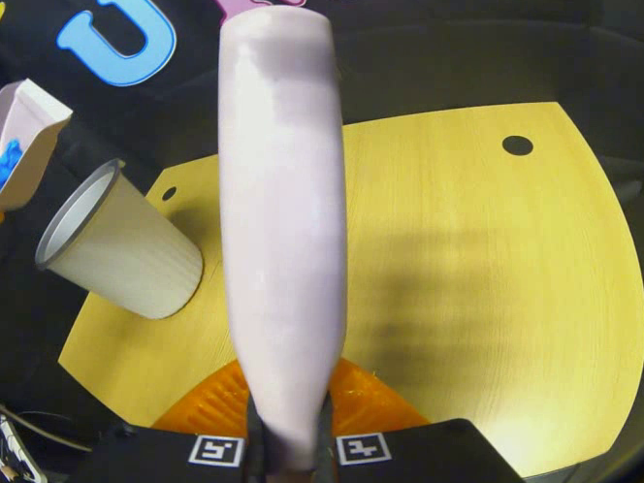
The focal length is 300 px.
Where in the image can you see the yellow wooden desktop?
[484,289]

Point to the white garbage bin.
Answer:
[122, 247]

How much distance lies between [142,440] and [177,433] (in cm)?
1.3

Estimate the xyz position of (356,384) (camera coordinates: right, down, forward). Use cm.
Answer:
(1.7, 6.8, 10.9)

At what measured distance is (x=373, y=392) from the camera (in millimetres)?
104

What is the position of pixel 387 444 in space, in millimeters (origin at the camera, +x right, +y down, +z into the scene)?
(24, 70, 66)

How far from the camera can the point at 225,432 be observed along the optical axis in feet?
0.247

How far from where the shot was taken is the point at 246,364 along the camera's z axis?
9.4 cm

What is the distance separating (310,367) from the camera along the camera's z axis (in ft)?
0.303

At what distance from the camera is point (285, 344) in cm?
8.9

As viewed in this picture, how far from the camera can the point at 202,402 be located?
90 mm

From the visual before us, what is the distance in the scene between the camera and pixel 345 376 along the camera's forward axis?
0.115m

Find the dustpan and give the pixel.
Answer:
[22,124]

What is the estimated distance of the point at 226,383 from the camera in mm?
106

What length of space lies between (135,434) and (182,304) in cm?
39.8
